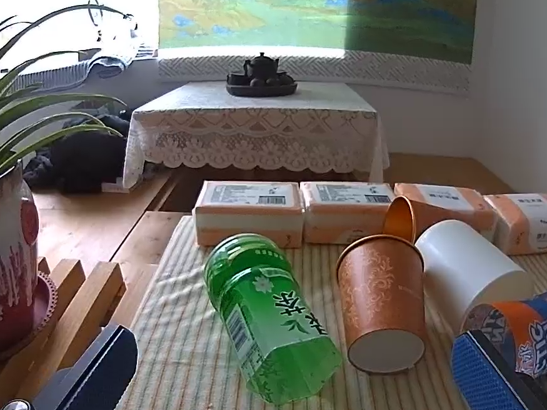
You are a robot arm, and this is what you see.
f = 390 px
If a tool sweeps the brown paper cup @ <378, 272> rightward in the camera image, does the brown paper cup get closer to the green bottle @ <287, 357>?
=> no
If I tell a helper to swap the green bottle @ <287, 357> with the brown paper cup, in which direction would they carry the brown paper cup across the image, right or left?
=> left
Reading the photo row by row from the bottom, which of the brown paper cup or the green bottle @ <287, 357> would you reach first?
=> the green bottle
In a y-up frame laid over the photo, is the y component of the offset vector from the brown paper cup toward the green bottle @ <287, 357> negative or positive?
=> negative
